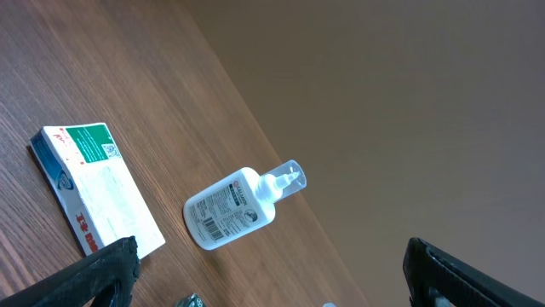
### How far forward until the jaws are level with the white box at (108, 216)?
9.5 centimetres

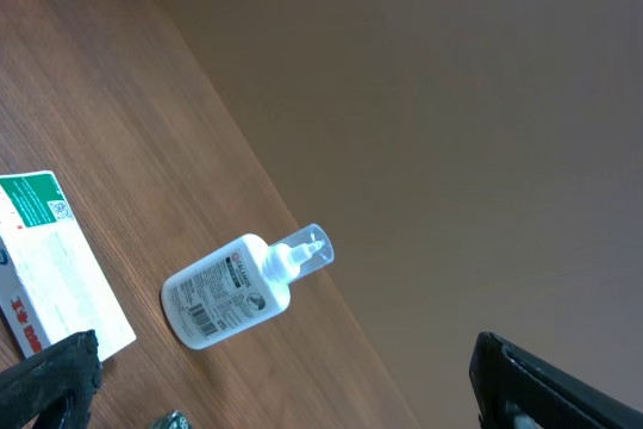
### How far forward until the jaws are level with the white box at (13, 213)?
11.7 centimetres

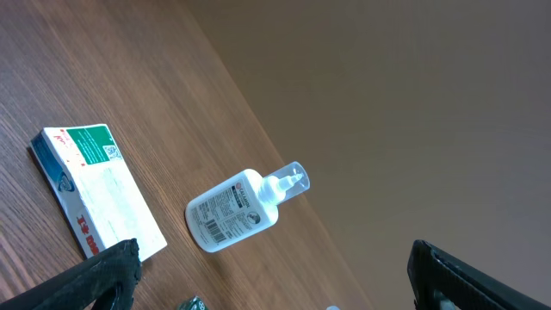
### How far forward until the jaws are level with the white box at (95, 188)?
10.6 centimetres

